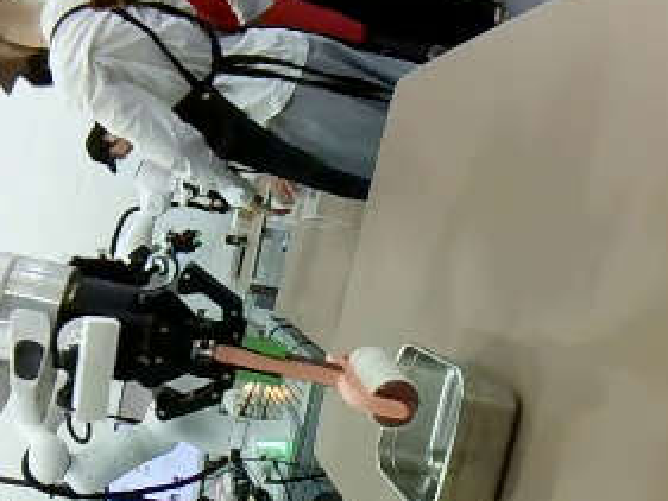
how about the surface at (538, 174), is it farther than 0.4 m from the camera
(Y/N)
Answer: Y
Which is nearer in depth, the surface at (350, 108) or the surface at (457, 295)?
Answer: The surface at (457, 295)
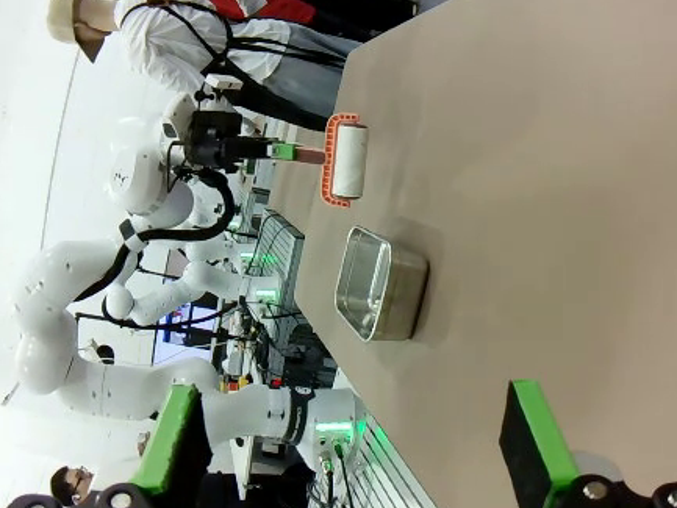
how about the surface at (338, 57), is it farther than 1 m from the camera
(Y/N)
Answer: Y
Which is nearer in depth, the surface at (485, 66) or the surface at (11, 335)?
Answer: The surface at (485, 66)
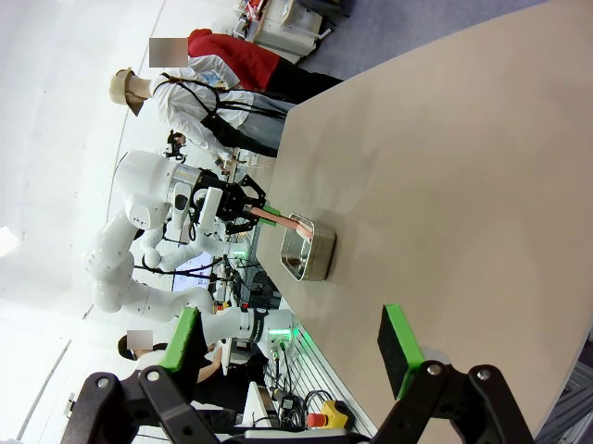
how about the surface at (298, 327), is it farther than 1.4 m from the camera
(Y/N)
Answer: N
Which is nearer in depth, the surface at (561, 126) or the surface at (378, 133)?
Answer: The surface at (561, 126)
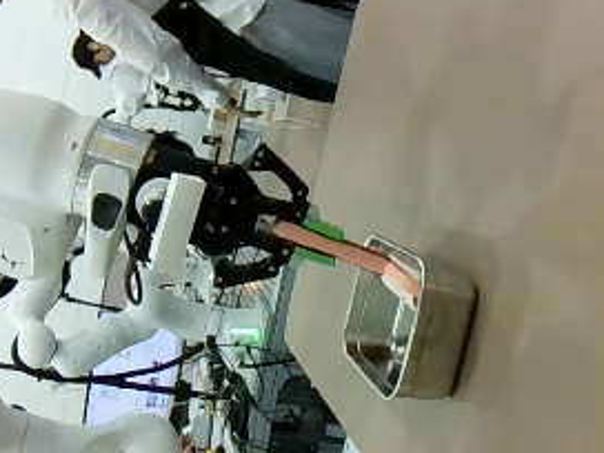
how about the surface at (200, 65), is it farther than 0.7 m from the camera
(Y/N)
Answer: Y
Which is nearer in depth, the surface at (249, 394) or the surface at (34, 121)?
Answer: The surface at (34, 121)
